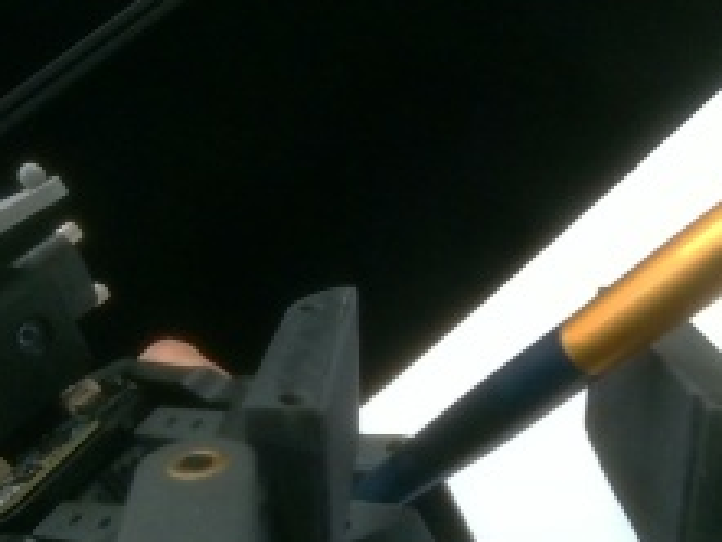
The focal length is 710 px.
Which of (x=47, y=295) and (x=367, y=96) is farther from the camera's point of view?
(x=367, y=96)

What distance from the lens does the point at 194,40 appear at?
919 millimetres

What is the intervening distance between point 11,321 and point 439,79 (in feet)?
2.972

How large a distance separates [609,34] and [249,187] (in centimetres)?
59.3

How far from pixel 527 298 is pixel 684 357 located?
1.338 feet

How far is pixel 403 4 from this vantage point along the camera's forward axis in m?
0.980

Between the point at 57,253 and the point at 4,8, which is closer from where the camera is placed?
the point at 57,253

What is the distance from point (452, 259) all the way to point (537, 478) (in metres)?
0.748

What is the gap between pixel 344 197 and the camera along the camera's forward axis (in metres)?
1.005

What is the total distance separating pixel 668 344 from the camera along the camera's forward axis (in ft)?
0.252

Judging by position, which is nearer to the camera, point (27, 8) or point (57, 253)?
point (57, 253)

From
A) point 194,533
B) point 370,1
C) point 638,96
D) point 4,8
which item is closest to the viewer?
point 194,533

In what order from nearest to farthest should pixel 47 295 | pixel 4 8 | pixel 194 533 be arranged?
pixel 194 533 < pixel 47 295 < pixel 4 8

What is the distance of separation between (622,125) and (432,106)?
12.75 inches

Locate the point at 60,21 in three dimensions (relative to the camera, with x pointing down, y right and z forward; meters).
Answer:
(-0.297, -0.355, 0.878)

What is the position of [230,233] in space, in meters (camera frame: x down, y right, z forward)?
(-0.050, -0.173, 0.971)

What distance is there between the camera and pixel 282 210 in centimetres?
98.4

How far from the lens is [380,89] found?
992mm

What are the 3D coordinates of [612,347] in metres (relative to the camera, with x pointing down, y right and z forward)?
(0.008, 0.027, 0.073)

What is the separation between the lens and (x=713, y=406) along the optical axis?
6.5 cm

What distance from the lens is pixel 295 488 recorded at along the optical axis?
0.076 m

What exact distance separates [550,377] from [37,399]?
144 millimetres

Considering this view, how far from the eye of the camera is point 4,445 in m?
0.173
